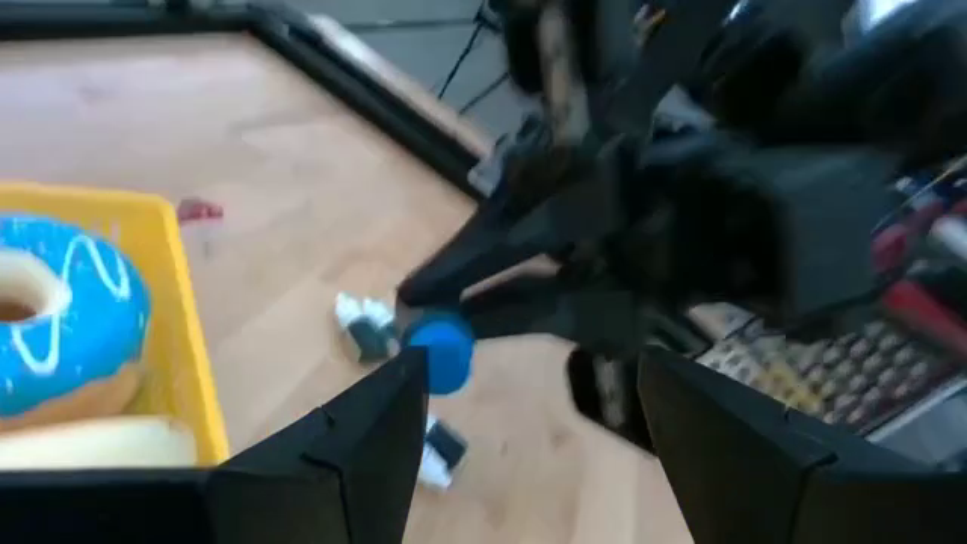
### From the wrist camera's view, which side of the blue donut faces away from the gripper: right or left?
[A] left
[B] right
A

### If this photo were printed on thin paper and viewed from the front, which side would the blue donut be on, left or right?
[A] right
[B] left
B

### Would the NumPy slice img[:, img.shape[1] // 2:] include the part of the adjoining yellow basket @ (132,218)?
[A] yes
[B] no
B

